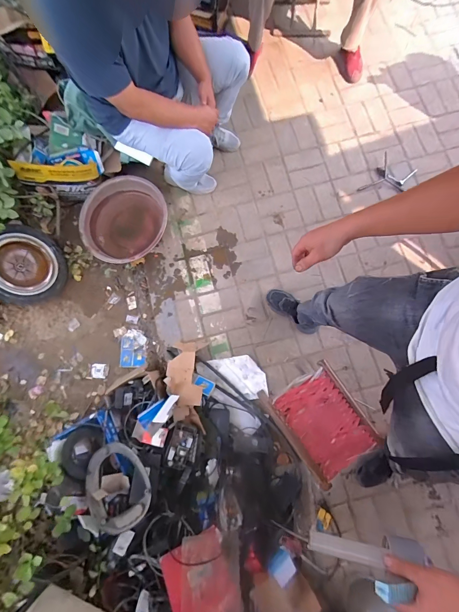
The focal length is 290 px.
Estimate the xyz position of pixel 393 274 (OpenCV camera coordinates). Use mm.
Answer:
(745, -144, 1326)

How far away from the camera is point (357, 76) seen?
4.470 feet

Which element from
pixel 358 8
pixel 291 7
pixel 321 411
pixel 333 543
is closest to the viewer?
pixel 333 543

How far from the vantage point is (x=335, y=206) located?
53.42 inches

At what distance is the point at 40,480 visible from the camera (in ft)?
2.79

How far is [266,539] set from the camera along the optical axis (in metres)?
1.09

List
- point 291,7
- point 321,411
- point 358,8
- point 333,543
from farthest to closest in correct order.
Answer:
point 291,7 → point 358,8 → point 321,411 → point 333,543

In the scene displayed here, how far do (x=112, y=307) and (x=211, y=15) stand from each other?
1.34m

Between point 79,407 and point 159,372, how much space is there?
379mm

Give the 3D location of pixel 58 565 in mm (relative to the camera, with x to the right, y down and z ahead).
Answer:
(-547, 830, 929)

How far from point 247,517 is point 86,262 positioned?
4.163ft

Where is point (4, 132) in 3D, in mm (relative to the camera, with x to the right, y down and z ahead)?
(-810, -625, 1047)

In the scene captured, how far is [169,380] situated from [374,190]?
125.3 cm

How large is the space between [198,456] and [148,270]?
817 millimetres

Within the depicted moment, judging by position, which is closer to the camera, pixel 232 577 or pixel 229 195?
pixel 232 577

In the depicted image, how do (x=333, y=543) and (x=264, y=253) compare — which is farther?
(x=264, y=253)

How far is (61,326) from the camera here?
1.33 meters

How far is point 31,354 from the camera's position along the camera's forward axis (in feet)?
4.29

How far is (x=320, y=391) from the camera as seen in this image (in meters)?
0.99

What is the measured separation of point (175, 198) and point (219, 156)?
0.29 m

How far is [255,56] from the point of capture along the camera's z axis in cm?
134.7

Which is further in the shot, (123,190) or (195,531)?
(123,190)

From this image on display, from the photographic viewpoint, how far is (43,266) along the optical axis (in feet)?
4.17
